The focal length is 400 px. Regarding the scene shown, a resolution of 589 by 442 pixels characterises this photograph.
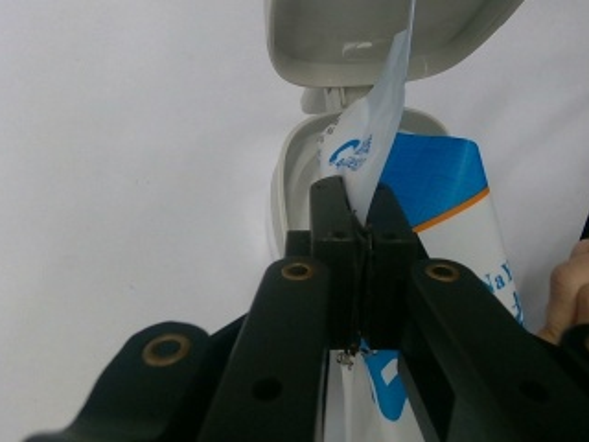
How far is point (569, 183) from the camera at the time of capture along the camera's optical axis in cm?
27.6

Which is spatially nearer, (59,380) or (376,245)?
(376,245)

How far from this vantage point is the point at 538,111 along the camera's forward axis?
280 millimetres

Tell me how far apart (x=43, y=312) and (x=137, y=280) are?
0.052 metres

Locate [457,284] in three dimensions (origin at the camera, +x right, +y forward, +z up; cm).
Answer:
(3.0, 7.2, -1.2)

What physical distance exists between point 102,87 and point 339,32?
0.180 m

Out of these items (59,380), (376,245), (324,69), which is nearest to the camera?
(376,245)

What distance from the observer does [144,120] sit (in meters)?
0.250

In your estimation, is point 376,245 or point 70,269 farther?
point 70,269

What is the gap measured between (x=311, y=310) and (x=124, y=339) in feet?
0.657

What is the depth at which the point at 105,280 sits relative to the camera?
23.7 centimetres

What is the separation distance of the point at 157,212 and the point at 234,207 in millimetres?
45

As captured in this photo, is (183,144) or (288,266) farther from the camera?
(183,144)

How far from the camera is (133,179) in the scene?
9.66 inches

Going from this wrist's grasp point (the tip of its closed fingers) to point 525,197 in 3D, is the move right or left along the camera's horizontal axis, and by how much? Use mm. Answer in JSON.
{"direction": "right", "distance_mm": 146}

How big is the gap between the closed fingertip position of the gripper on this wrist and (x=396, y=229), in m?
0.022

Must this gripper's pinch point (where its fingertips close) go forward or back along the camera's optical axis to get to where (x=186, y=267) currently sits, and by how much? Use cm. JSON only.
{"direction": "forward", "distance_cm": 13.1}

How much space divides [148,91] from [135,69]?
0.016m

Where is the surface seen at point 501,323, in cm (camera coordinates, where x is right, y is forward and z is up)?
(3.3, 6.2, -1.6)

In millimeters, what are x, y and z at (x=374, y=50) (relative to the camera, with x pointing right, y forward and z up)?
(29, 142, 61)

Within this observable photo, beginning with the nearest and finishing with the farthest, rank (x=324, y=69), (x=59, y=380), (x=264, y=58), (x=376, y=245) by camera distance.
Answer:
(x=376, y=245) < (x=324, y=69) < (x=59, y=380) < (x=264, y=58)

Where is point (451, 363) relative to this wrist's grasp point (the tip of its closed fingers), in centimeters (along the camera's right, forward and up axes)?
(0.7, -5.2, -2.0)

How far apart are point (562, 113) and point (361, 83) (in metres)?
0.218

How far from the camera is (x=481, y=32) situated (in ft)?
0.430

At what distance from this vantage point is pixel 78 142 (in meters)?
0.245

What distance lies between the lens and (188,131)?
252 mm

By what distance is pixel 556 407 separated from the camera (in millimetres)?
47
